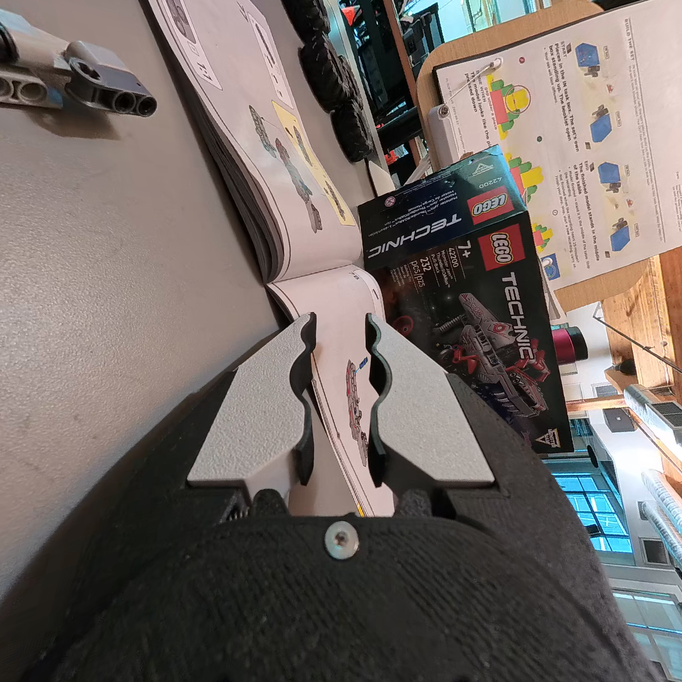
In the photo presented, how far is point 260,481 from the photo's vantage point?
0.210 feet

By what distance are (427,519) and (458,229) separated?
247 mm

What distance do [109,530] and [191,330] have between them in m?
0.065

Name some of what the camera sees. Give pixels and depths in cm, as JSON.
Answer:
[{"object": "lego box", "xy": [472, 295], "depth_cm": 26.1}, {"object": "open instruction booklet", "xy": [280, 155], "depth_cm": 17.0}, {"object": "grey partly built assembly", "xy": [74, 81], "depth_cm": 7.5}]

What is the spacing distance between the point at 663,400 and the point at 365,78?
610.4 centimetres

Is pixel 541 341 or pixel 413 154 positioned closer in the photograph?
pixel 541 341

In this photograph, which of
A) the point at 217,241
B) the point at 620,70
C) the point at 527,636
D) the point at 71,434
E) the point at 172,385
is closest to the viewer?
the point at 527,636

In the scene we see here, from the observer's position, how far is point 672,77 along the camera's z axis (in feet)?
1.121

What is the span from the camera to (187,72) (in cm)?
12.4

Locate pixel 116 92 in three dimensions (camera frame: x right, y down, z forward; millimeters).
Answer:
(-64, -71, 81)

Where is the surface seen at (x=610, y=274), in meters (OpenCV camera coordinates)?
(0.346, -0.086, 0.368)

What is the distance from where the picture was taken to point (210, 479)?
0.063 meters

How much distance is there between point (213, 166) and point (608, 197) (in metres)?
0.456

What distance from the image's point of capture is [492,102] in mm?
329

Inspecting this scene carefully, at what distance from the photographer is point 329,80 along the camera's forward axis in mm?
271

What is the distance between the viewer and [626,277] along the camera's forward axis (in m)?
0.370

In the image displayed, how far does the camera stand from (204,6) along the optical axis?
0.152 meters

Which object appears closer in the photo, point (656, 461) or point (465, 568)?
point (465, 568)
